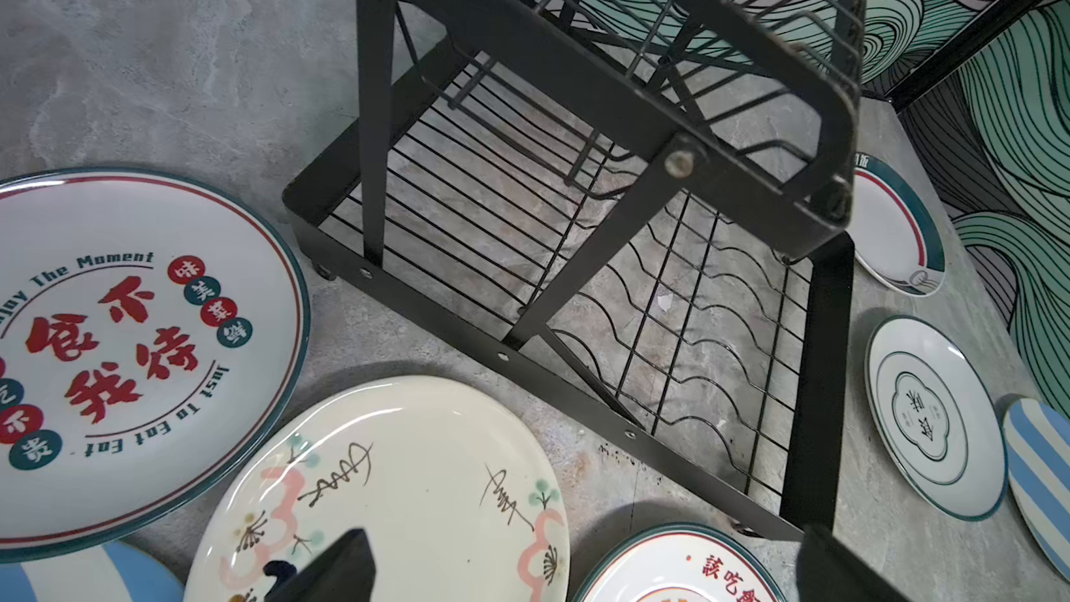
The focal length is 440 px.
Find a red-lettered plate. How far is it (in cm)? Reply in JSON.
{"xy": [115, 351], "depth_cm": 24.9}
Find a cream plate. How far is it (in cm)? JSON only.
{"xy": [387, 502], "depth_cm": 27.1}
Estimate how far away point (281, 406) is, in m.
0.254
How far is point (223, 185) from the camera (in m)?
0.306
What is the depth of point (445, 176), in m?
0.372
